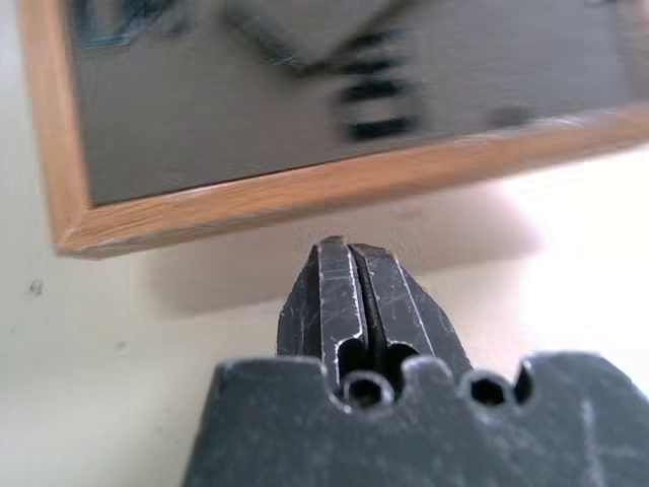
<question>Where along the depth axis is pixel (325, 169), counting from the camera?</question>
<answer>107 mm from the camera.</answer>
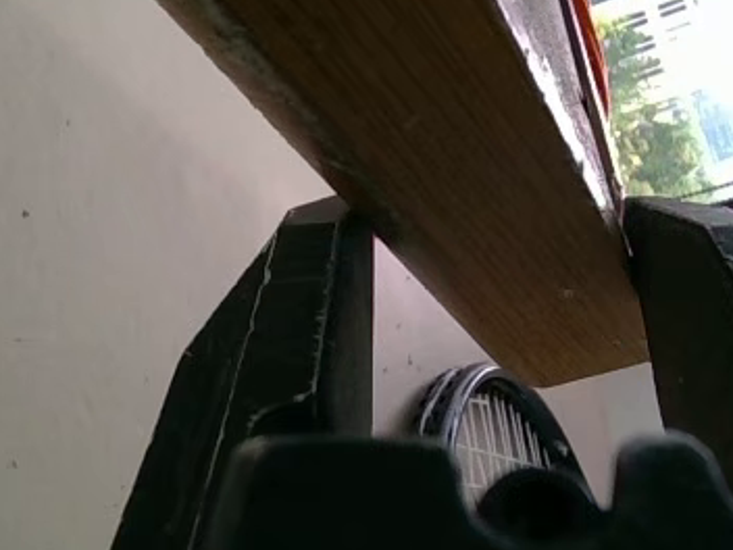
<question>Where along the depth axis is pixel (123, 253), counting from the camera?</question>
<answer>212 mm from the camera.</answer>
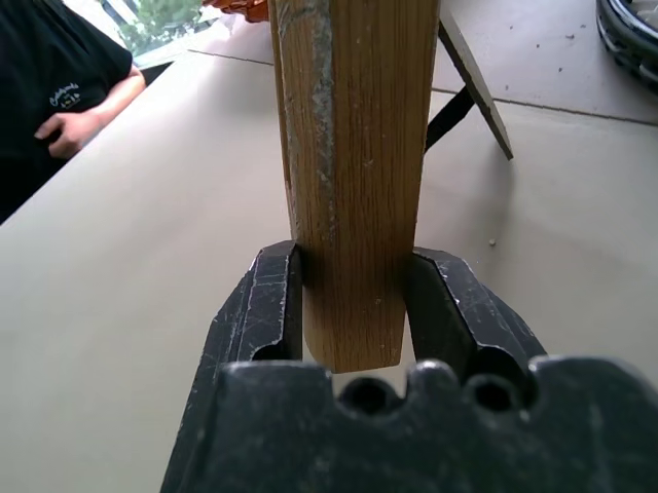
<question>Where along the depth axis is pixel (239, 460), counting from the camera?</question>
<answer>48 mm from the camera.</answer>
